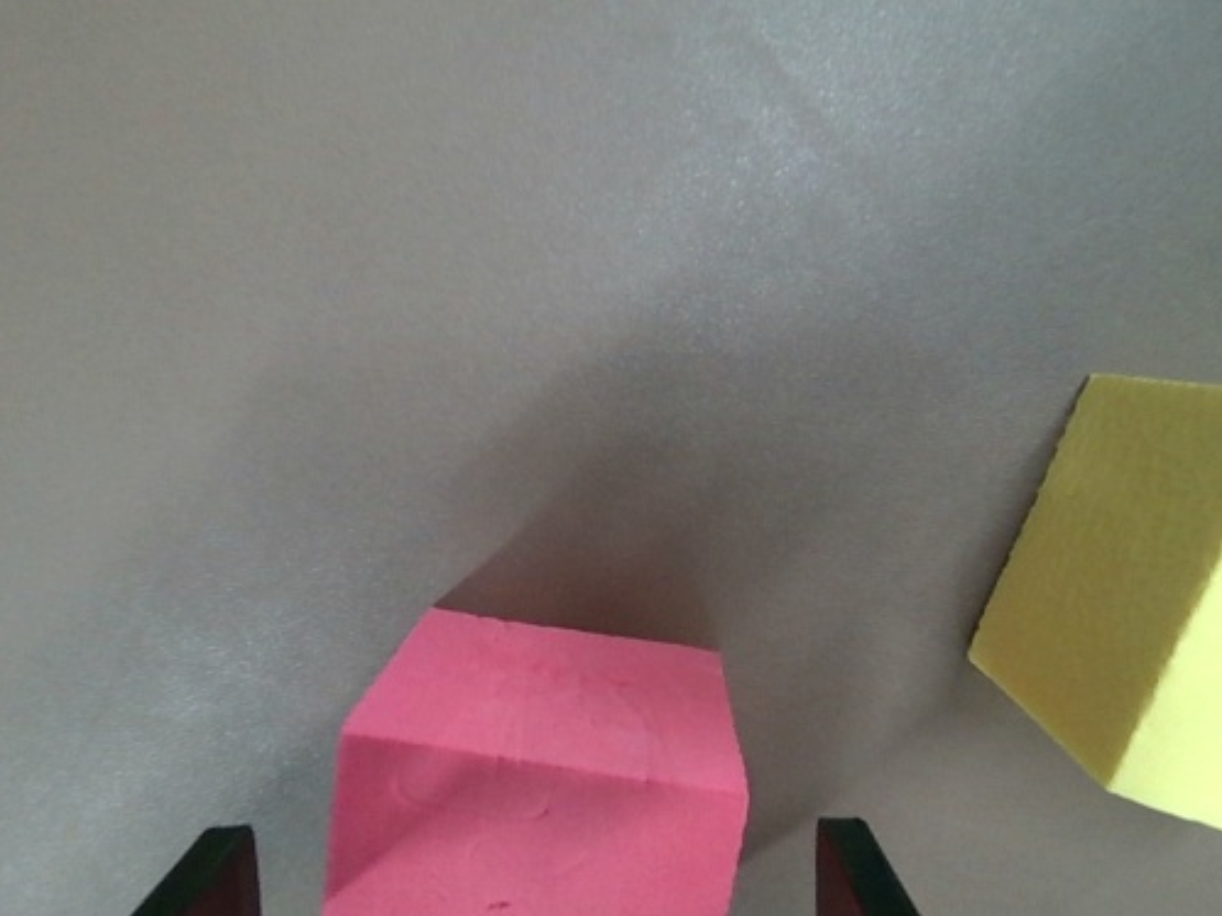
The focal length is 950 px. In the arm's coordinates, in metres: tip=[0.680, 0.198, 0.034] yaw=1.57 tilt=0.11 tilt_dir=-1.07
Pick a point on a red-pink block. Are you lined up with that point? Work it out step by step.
Red-pink block: pixel (532, 870)
Spot straight below the gripper: (538, 838)
Gap right in the image ≈ 0.003 m
Gap up in the image ≈ 0.007 m, ignoring height (the point only appears below the landing spot because of the viewpoint)
Image right, in the arm's axes = (cos(yaw), sin(yaw)) = (cos(1.57), sin(1.57)) = (0.001, 1.000)
Image up, in the arm's axes = (-sin(yaw), cos(yaw)) = (-1.000, 0.001)
Move = gap right * image right + gap up * image up = 0.003 * (0.001, 1.000) + 0.007 * (-1.000, 0.001) = (-0.007, 0.003) m
Target = tip + move = (0.680, 0.198) + (-0.007, 0.003) = (0.673, 0.201) m
Distance to move = sqrt((-0.007)^2 + 0.003^2) = 0.008 m
Lined up (within 0.02 m)? 0.008 < 0.02, so yes
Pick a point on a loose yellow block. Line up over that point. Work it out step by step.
Loose yellow block: pixel (1186, 623)
Spot straight below the gripper: (538, 838)
Gap right in the image ≈ 0.094 m
Gap up in the image ≈ 0.045 m
Image right, in the arm's axes = (cos(yaw), sin(yaw)) = (cos(1.57), sin(1.57)) = (0.001, 1.000)
Image up, in the arm's axes = (-sin(yaw), cos(yaw)) = (-1.000, 0.001)
Move = gap right * image right + gap up * image up = 0.094 * (0.001, 1.000) + 0.045 * (-1.000, 0.001) = (-0.045, 0.094) m
Target = tip + move = (0.680, 0.198) + (-0.045, 0.094) = (0.635, 0.292) m
Distance to move = sqrt((-0.045)^2 + 0.094^2) = 0.104 m
Lined up before the move (within 0.02 m)? 0.104 >= 0.02, so no
